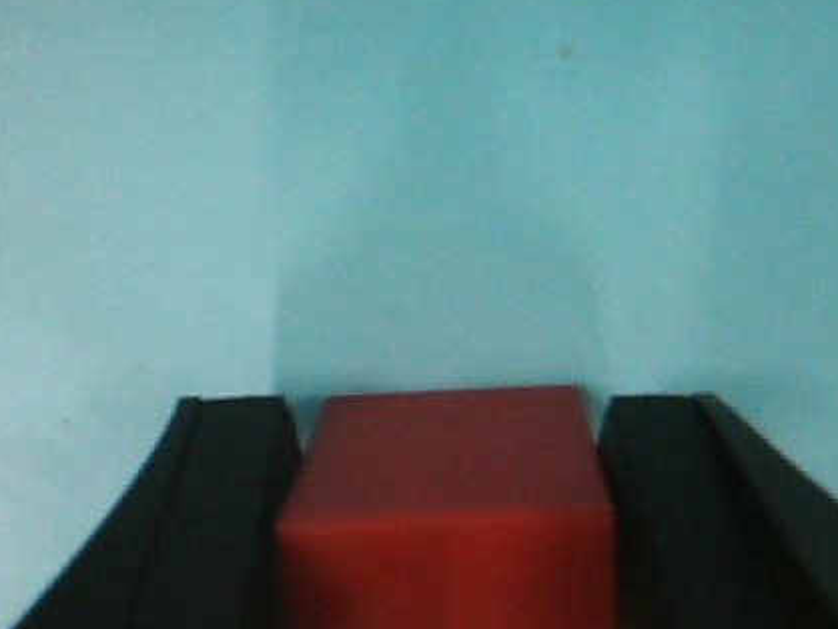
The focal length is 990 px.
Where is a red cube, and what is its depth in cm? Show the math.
Location: (446, 525)
Endpoints: (282, 556), (612, 547)
Size in pixels = √((612 − 282)² + (556 − 547)²) = 330 px
Actual size ≈ 3.3 cm
Distance from the camera = focal length × actual size ÷ size in pixels = 990 × 3.3 ÷ 330 = 9.9 cm
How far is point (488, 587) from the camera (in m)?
0.101
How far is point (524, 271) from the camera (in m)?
0.142
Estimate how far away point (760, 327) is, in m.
0.143
